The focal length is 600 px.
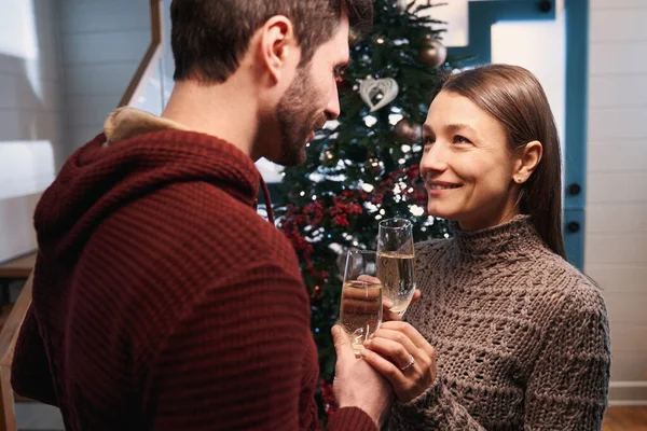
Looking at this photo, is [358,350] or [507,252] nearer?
[358,350]

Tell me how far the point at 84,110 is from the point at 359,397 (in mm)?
4382

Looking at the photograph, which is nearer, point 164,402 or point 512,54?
point 164,402

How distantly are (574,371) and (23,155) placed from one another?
12.5ft

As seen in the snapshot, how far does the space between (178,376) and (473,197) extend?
36.5 inches

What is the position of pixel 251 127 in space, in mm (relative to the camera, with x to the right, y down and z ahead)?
(-103, -127, 869)

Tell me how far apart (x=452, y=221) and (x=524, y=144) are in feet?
0.96

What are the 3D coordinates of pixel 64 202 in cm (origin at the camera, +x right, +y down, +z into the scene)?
(-32, -2, 75)

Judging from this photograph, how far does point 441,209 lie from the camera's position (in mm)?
1404

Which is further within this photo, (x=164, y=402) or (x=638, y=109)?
(x=638, y=109)

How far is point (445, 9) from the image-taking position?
12.8 feet

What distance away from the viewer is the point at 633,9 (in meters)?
3.72

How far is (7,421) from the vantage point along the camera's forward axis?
2170 millimetres

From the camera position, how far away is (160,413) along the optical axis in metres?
0.64

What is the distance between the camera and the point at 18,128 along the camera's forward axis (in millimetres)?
4020

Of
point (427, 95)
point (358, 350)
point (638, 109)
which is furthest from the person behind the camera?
point (638, 109)

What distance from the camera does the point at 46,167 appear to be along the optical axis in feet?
14.3

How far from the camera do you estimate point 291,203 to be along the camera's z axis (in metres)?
3.04

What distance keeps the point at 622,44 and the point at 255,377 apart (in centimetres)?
387

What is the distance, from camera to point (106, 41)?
482cm

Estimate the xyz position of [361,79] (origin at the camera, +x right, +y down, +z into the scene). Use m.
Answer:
(0.18, -0.65, 2.89)

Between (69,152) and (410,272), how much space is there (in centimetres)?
418

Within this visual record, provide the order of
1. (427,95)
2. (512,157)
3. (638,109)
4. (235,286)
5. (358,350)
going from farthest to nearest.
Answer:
1. (638,109)
2. (427,95)
3. (512,157)
4. (358,350)
5. (235,286)
